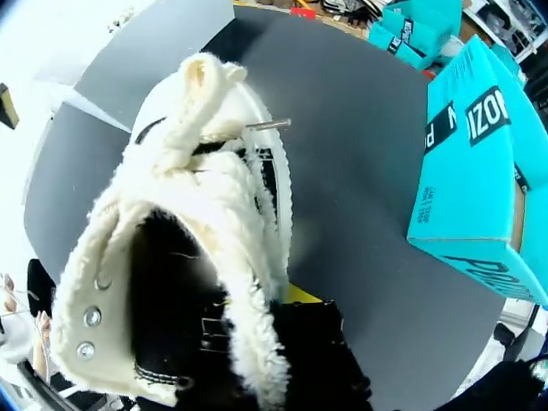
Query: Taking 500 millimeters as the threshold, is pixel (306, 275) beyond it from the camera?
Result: no
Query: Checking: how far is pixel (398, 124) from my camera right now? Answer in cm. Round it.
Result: 25 centimeters
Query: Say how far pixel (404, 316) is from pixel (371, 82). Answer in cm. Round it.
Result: 35 centimeters
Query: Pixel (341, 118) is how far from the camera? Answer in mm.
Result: 250 millimeters
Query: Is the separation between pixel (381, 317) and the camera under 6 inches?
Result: no
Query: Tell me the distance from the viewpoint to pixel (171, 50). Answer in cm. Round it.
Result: 21 centimeters
